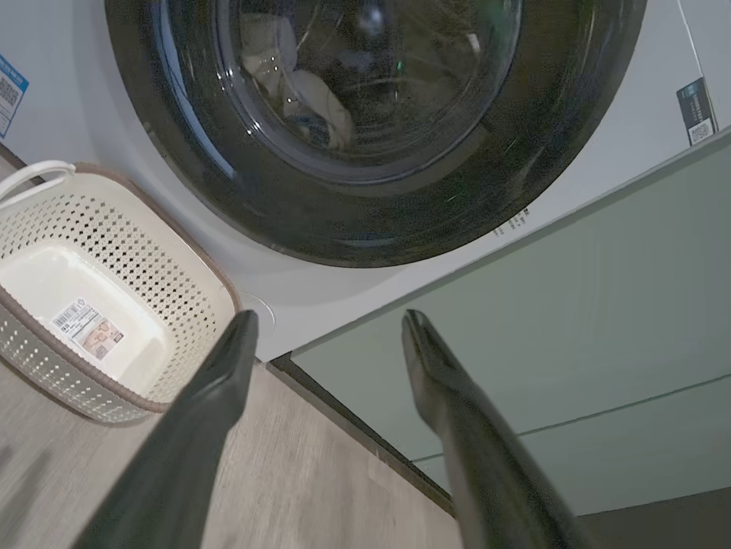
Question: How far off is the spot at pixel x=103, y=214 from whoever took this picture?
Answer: about 0.483 m

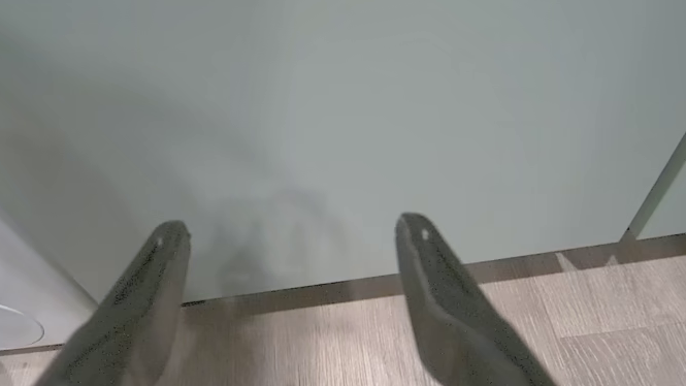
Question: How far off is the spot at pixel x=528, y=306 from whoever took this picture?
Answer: about 0.491 m

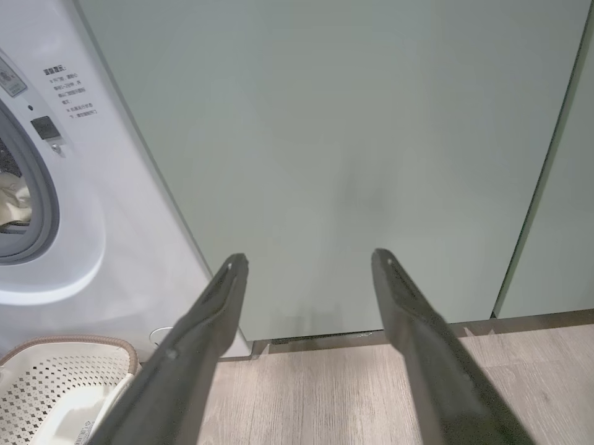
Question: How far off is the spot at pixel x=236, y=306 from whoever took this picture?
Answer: about 0.089 m

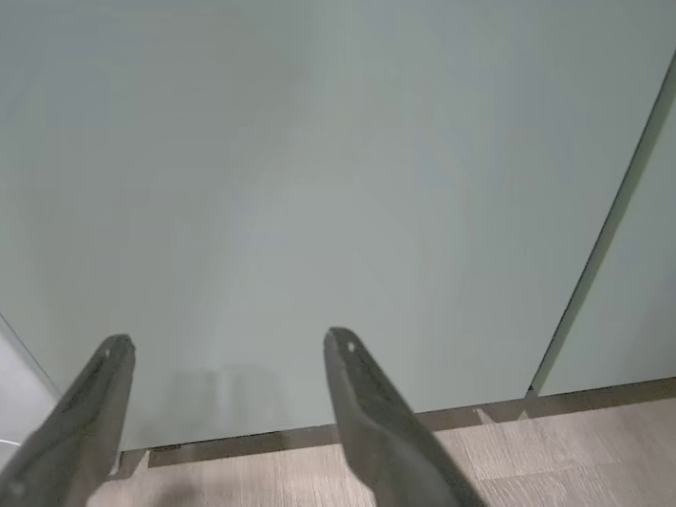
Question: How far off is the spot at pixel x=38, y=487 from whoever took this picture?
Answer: about 0.056 m

